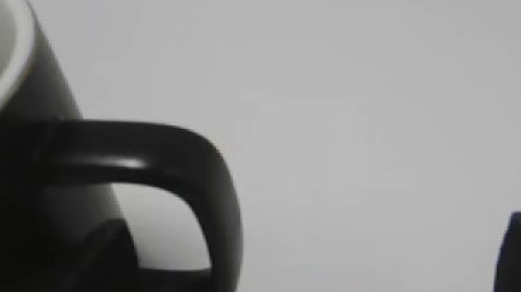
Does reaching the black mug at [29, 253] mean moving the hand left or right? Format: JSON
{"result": "left"}
